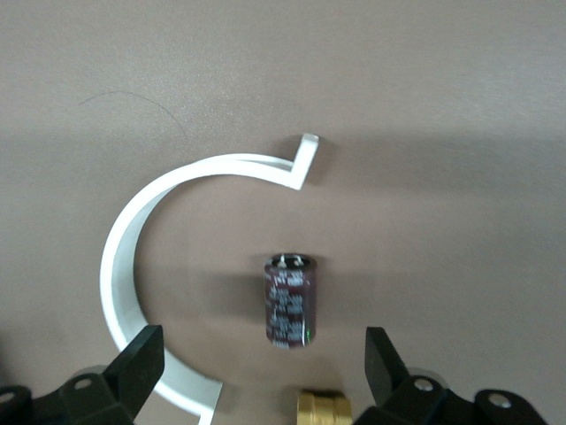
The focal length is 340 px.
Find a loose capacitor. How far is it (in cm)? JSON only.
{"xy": [289, 301], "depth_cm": 18.5}
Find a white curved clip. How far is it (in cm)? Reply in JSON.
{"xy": [129, 257], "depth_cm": 21.0}
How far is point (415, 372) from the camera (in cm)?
22.0
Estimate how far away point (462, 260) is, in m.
0.201
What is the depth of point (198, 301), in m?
0.220
